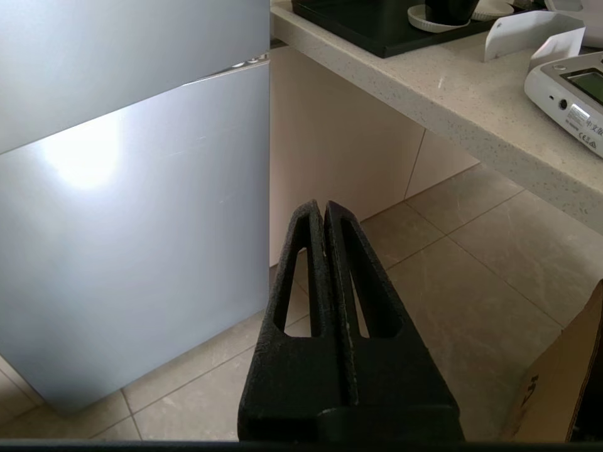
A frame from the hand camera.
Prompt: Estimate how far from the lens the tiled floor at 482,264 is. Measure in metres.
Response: About 1.426 m.

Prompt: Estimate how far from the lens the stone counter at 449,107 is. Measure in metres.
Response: About 0.511 m.

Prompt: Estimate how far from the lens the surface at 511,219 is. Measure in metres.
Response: About 1.576 m.

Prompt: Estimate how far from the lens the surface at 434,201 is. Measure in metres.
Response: About 1.622 m.

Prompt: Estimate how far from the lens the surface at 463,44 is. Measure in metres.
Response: About 0.647 m.

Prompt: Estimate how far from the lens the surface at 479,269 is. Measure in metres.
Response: About 1.413 m.

